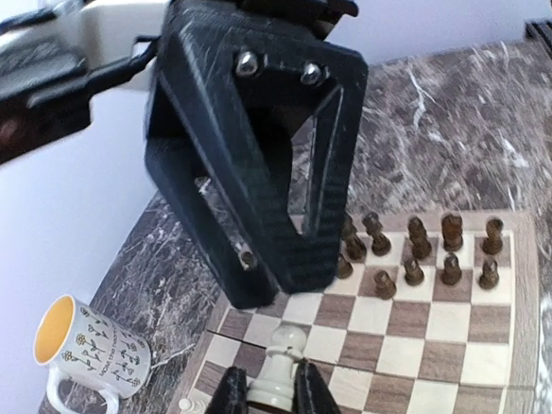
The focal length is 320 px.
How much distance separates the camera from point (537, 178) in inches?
9.70

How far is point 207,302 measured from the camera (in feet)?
1.179

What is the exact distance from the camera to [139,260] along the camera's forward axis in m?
0.486

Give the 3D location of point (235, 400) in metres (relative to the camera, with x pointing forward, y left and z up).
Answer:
(0.071, 0.010, -0.048)

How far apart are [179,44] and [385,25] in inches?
23.47

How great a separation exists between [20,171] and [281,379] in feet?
1.800

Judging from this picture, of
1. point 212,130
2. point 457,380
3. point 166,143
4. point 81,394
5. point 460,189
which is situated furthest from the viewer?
point 81,394

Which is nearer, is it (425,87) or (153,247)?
(425,87)

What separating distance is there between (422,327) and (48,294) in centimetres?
54.9

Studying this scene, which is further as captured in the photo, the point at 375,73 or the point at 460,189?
the point at 375,73

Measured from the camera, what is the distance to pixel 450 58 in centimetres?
43.4

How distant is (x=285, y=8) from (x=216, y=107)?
0.043 m

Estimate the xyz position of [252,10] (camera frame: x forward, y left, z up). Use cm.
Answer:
(8.5, 0.7, 5.9)

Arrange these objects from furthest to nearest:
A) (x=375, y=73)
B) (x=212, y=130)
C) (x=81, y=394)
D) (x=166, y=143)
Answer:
1. (x=375, y=73)
2. (x=81, y=394)
3. (x=166, y=143)
4. (x=212, y=130)

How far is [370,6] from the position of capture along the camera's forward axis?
0.509m

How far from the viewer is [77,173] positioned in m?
0.504

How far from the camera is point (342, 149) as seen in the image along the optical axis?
9.2 centimetres

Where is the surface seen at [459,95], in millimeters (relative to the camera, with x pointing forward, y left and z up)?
(371, -248, 148)

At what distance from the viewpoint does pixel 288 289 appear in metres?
0.078

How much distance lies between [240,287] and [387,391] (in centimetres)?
15.1

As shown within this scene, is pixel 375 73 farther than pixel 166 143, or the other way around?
pixel 375 73

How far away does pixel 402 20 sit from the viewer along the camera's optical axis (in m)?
0.509

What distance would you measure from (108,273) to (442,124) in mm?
568
